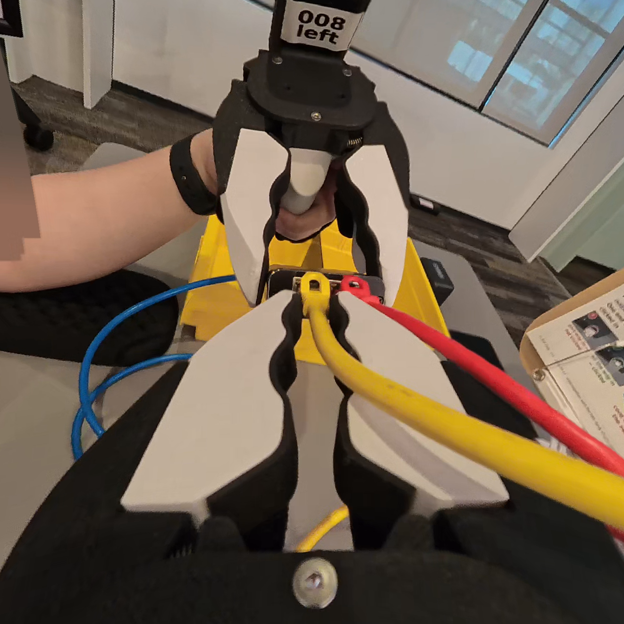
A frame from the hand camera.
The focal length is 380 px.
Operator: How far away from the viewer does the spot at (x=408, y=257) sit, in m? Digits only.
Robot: 0.564
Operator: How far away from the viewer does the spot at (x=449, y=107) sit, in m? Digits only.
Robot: 2.736
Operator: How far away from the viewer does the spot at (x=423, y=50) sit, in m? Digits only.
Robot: 2.558
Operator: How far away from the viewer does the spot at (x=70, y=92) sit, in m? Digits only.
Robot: 2.283
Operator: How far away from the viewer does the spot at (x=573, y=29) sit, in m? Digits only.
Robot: 2.530
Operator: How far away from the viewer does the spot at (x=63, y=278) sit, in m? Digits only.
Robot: 0.349
